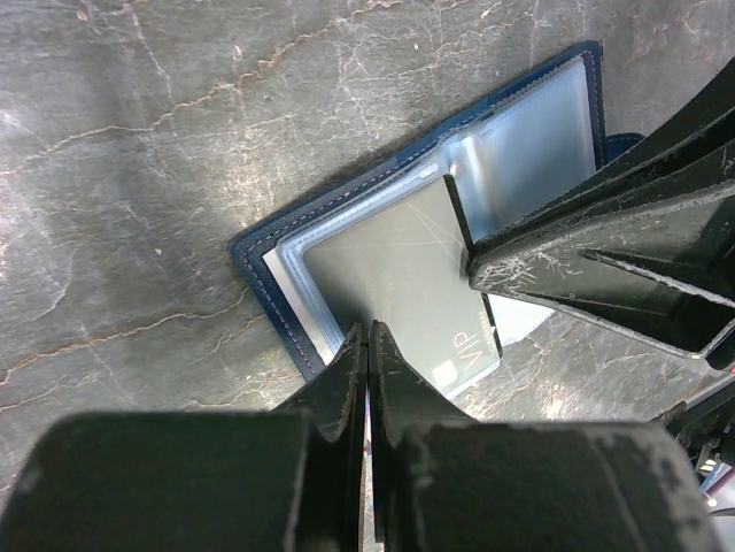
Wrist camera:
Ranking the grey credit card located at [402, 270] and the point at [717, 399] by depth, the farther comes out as the point at [717, 399].
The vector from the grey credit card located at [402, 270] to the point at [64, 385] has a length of 10.2 centimeters.
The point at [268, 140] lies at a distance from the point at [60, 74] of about 4.8 centimeters.
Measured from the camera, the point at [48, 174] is 10.1 centimeters away.
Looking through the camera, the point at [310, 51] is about 12.2 centimeters away.
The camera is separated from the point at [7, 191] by 9.8 centimeters.
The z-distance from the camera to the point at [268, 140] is 12.4 centimeters.
